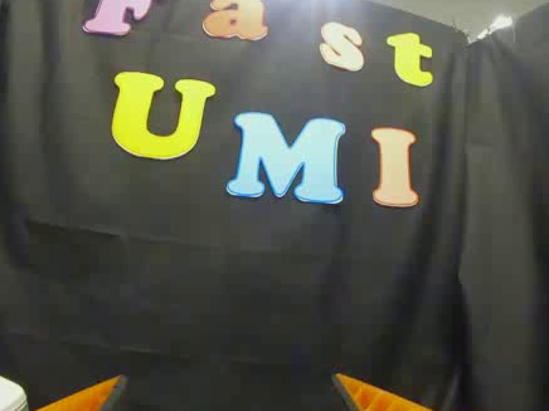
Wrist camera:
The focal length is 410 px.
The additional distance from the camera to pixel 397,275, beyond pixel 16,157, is 0.22m.
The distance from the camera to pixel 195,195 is 1.21m.
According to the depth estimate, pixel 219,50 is 1.34m from the camera.
